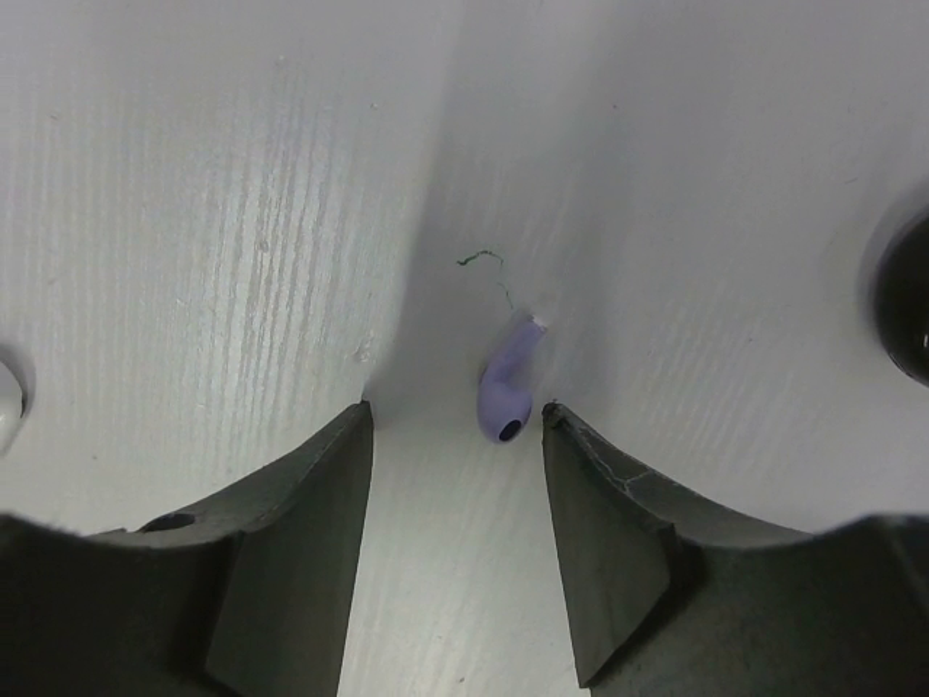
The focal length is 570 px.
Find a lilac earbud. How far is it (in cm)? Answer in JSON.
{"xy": [504, 405], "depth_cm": 14.7}
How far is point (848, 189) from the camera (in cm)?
13.2
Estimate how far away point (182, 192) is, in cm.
13.2
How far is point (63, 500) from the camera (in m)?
0.160
